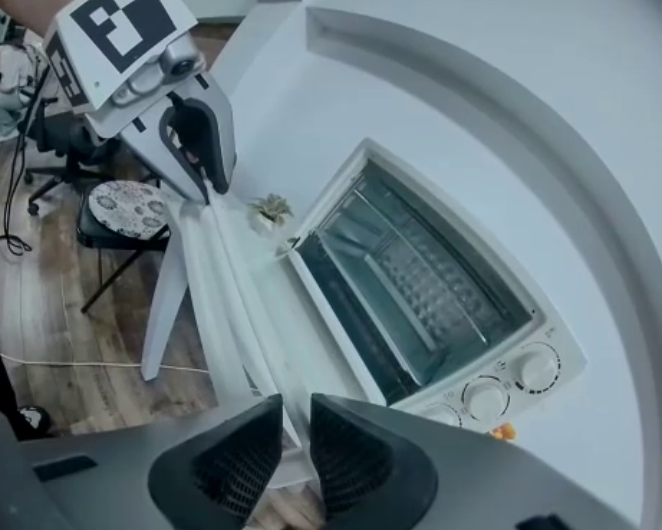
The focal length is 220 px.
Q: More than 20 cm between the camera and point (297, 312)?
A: Yep
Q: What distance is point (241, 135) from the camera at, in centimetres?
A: The camera is 95.3 cm from point (241, 135).
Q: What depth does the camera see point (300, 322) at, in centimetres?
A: Approximately 34.4 cm.
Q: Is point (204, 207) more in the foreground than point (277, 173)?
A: Yep
